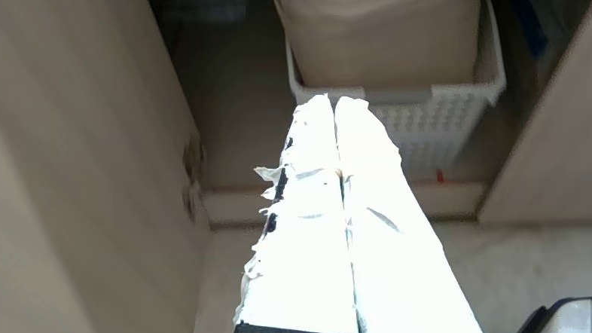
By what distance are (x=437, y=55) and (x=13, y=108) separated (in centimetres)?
46.7

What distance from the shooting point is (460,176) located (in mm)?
741

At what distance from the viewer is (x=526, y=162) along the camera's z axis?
1.952 feet

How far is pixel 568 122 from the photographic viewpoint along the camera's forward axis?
526mm

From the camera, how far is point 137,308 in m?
0.507

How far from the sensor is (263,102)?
839 mm

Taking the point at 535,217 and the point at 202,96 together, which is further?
the point at 202,96

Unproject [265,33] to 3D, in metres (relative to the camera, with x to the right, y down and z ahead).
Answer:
(-0.061, -0.259, 0.939)

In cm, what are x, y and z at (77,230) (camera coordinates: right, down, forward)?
(-17.5, 5.0, 39.0)

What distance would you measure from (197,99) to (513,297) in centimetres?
59.5

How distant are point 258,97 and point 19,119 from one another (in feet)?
1.813

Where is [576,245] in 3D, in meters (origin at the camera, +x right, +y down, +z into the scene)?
(0.432, 0.121, 0.762)

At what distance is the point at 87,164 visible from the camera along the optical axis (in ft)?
1.305

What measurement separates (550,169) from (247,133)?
0.446m

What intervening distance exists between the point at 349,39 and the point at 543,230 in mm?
475

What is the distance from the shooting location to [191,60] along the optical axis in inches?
35.96

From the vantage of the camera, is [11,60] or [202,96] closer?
[11,60]

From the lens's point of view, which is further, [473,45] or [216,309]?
[216,309]

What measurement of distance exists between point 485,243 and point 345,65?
0.391m

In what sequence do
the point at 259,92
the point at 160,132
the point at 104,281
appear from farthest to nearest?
the point at 259,92
the point at 160,132
the point at 104,281

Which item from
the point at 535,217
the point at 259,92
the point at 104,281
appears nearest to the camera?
the point at 104,281

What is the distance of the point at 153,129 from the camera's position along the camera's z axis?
0.532m

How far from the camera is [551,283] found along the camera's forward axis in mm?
735
